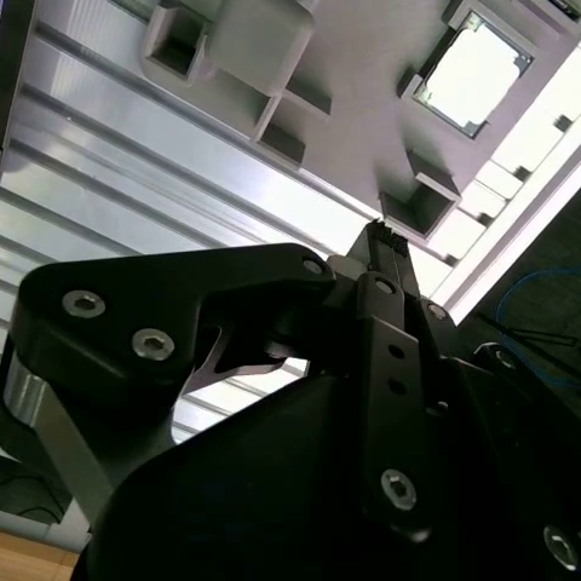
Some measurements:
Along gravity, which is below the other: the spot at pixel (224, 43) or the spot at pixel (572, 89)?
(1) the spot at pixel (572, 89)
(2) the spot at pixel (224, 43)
1
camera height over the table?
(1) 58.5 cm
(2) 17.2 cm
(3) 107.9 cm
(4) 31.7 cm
4
